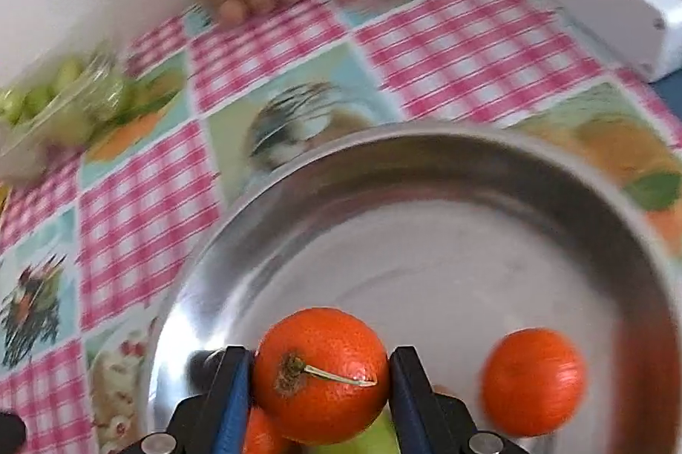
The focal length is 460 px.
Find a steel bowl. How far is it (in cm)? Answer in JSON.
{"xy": [456, 237], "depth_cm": 20.5}
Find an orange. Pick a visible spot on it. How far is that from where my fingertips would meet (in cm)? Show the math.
Where the fingertips would meet: at (318, 368), depth: about 12.9 cm
Orange: at (319, 370), depth: about 10.4 cm
Forward = object depth - fingertip depth = 10.4 - 12.9 = -2.5 cm
Right of the fingertips: about 0.0 cm
Down from the fingertips: about -0.7 cm
Straight-line distance = sqrt(forward^2 + right^2 + down^2) = sqrt((-2.5)^2 + 0.0^2 + (-0.7)^2) = 2.6 cm
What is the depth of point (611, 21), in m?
0.20
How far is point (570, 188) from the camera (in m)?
0.17
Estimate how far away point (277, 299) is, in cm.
22.5
